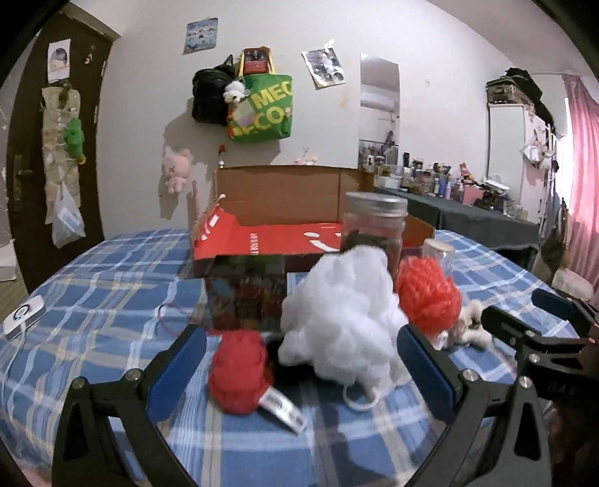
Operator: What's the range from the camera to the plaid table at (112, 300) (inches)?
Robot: 8.6 inches
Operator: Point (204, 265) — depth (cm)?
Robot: 26.8 centimetres
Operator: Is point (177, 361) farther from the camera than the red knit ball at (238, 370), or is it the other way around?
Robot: The red knit ball at (238, 370)
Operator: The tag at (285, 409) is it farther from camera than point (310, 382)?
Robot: No
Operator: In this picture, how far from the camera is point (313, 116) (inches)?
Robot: 48.4 inches
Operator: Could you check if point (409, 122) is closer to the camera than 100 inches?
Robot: Yes
